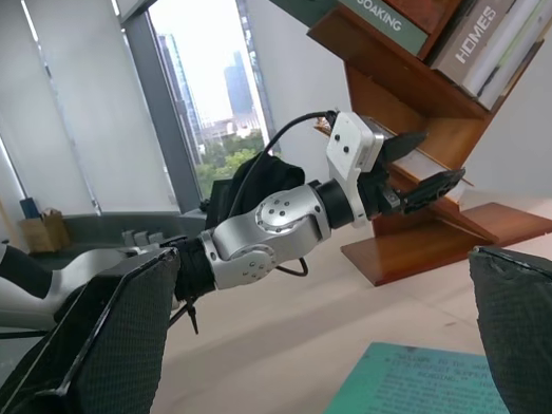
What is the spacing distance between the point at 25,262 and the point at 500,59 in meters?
0.545

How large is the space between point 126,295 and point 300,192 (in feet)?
1.041

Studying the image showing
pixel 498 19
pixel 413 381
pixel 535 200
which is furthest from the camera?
pixel 535 200

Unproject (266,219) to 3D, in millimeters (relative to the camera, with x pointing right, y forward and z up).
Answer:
(-8, 374, -11)

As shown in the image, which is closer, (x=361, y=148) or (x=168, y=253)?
(x=168, y=253)

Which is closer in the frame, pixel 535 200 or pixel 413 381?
pixel 413 381

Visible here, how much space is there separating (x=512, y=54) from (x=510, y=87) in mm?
37

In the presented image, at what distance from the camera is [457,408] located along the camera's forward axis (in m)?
0.274

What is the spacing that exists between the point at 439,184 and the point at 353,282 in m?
0.176

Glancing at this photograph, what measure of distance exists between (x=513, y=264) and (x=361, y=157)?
11.17 inches

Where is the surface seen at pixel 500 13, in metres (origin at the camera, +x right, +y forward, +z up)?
(0.255, 0.467, 0.219)

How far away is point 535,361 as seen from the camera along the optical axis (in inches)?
2.79

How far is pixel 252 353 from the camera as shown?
435mm

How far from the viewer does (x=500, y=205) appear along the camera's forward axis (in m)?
0.665

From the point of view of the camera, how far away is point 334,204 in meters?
0.379

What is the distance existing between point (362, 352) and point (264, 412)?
0.342 ft

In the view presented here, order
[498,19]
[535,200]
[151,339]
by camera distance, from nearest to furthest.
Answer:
1. [151,339]
2. [498,19]
3. [535,200]

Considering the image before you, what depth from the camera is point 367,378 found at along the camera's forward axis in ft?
1.079

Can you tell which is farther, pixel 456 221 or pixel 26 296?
pixel 456 221

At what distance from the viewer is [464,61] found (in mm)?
473

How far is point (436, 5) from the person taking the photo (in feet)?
1.522

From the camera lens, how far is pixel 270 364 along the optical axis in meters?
0.404

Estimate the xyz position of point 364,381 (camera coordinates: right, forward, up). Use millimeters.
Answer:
(71, 326, -140)
